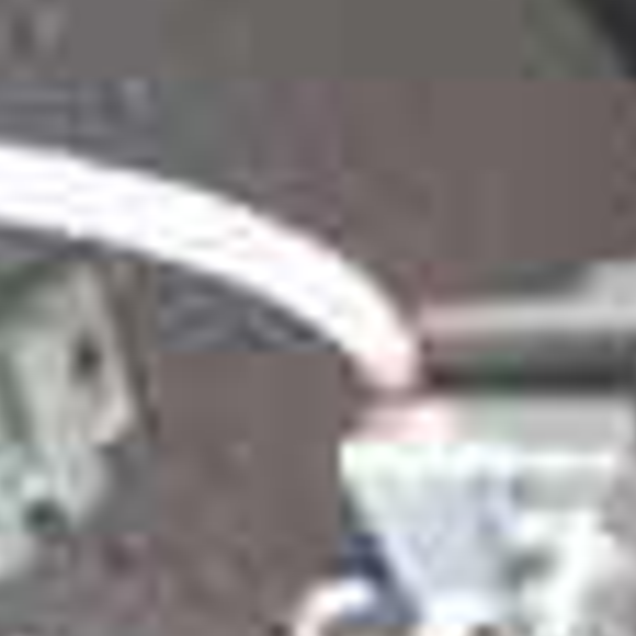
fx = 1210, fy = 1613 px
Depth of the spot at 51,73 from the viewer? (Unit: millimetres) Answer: 265 millimetres or so.
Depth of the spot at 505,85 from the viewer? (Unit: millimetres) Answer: 384 millimetres or so.
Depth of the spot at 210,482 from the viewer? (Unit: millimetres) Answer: 291 millimetres or so.
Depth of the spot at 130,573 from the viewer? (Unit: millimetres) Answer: 274 millimetres or so.
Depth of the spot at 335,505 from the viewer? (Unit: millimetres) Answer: 321 millimetres or so.
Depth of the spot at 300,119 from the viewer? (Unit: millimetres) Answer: 319 millimetres or so.
